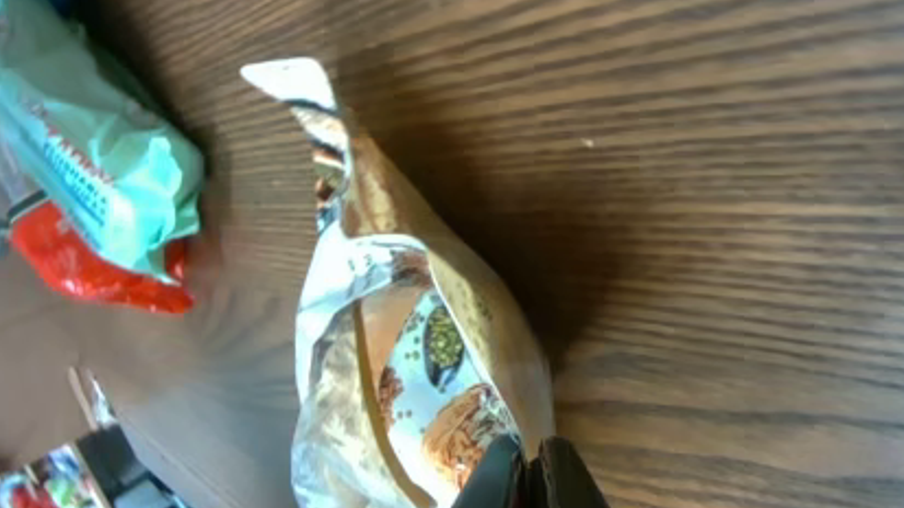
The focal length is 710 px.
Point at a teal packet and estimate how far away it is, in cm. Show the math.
Position in the image: (112, 163)
Edge pixels: (38, 179), (139, 88)
Size in pixels = sqrt((139 - 38)**2 + (179 - 88)**2) = 136 px
Physical size ~ 5.2 cm
Distance = focal length * physical size / size in pixels = 710 * 5.2 / 136 = 27.1 cm
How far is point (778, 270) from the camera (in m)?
0.12
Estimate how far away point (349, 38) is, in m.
0.18
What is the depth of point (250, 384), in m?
0.36
